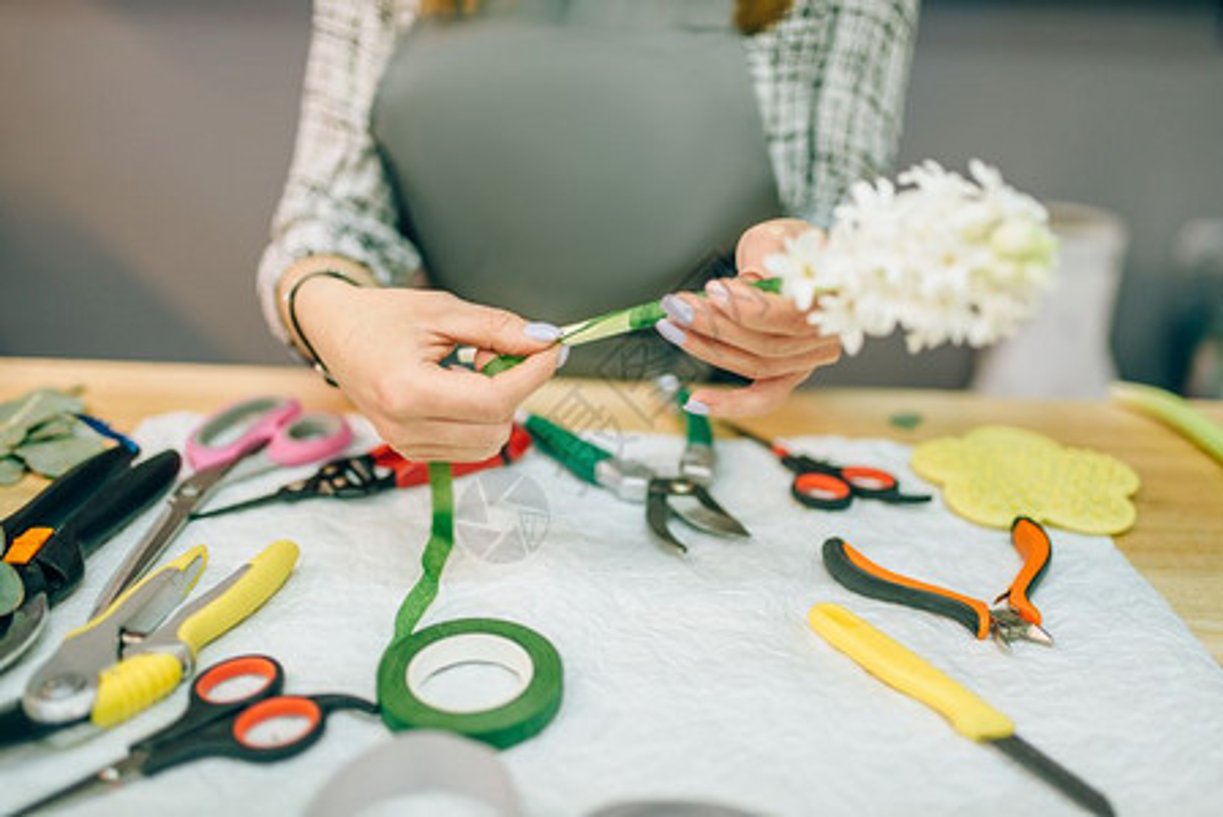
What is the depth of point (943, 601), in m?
0.506
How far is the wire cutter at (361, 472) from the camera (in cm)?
60.5
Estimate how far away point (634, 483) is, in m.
0.606
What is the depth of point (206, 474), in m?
0.643
